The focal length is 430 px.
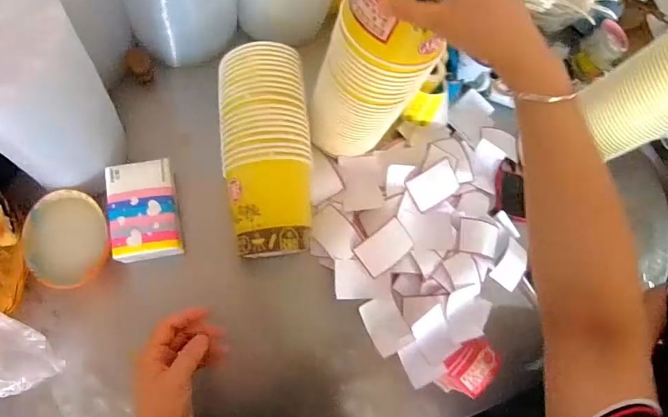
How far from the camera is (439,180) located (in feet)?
2.033

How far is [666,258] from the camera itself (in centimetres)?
74.1

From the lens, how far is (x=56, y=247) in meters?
0.449

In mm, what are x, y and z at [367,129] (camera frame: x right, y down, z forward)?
(45, -106, 567)

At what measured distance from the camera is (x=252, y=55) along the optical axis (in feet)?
1.665

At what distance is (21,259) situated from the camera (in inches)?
17.32

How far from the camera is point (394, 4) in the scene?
32.0cm

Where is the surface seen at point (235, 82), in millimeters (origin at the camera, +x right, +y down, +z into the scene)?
(-121, -158, 510)

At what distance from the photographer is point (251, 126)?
0.501 m

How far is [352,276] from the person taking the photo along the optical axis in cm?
56.9

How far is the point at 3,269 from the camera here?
0.448 m
